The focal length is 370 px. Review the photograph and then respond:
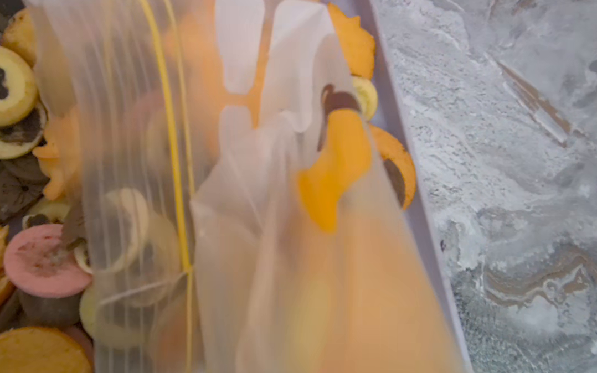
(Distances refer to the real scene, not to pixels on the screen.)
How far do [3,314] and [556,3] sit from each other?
29.6 cm

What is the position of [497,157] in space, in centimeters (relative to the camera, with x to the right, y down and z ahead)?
(9.5, -1.3, 20.5)

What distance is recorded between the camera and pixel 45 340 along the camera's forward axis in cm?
11.5

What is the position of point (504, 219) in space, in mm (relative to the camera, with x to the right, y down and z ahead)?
(97, 15, 201)

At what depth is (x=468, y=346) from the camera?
0.188 meters

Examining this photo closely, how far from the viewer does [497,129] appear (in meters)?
0.207

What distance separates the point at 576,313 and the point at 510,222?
50mm

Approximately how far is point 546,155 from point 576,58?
2.09 inches

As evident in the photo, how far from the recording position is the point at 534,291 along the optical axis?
199 millimetres

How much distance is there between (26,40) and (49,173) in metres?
0.051

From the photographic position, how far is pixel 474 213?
198 mm

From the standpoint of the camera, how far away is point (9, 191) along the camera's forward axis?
0.136m

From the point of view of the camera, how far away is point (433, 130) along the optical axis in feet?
0.654

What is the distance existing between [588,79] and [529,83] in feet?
0.107

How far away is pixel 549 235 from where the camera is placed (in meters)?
0.205

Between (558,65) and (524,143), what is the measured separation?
0.045 m

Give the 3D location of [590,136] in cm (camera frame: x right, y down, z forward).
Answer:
(14.4, -2.3, 21.8)

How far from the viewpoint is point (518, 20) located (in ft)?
0.719
